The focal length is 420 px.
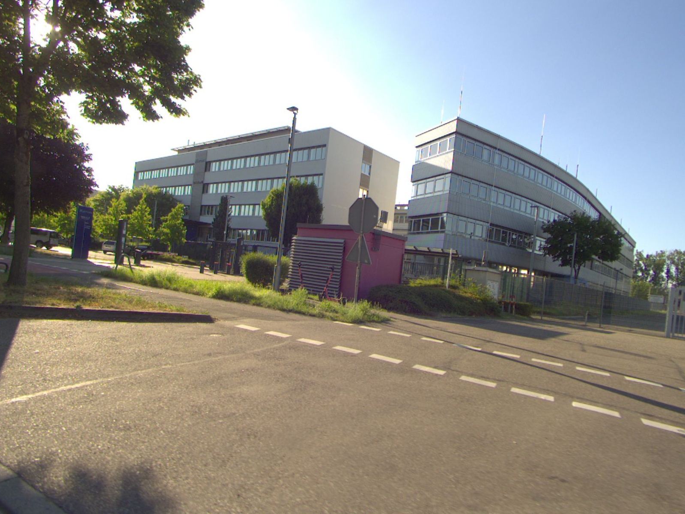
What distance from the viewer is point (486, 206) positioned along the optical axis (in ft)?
139

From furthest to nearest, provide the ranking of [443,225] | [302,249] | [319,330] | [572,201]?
[572,201], [443,225], [302,249], [319,330]

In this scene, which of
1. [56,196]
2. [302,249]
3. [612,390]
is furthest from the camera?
[56,196]

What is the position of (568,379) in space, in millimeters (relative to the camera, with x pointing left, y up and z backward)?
(-3471, -1813, -6615)

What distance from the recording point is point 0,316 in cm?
658

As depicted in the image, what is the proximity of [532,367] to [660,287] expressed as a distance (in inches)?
615

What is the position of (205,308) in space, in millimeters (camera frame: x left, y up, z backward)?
(3174, -1152, -9639)

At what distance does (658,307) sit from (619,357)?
11.8 m

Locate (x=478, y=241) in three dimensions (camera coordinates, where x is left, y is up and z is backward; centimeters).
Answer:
(-1320, 143, -4192)

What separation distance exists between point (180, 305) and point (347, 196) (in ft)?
165

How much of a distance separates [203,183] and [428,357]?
71737mm

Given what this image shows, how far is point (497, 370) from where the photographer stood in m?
6.65

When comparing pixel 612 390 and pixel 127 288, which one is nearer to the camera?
pixel 612 390

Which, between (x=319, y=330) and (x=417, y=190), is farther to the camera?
(x=417, y=190)

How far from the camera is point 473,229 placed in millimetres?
41671

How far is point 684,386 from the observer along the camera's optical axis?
709 cm

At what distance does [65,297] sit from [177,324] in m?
2.92

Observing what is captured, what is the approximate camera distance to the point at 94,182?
100 ft

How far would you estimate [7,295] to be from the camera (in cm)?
789

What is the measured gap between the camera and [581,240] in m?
43.6

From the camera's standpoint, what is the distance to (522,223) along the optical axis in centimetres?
4649

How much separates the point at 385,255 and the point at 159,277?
29.6 ft

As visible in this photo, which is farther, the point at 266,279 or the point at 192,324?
the point at 266,279
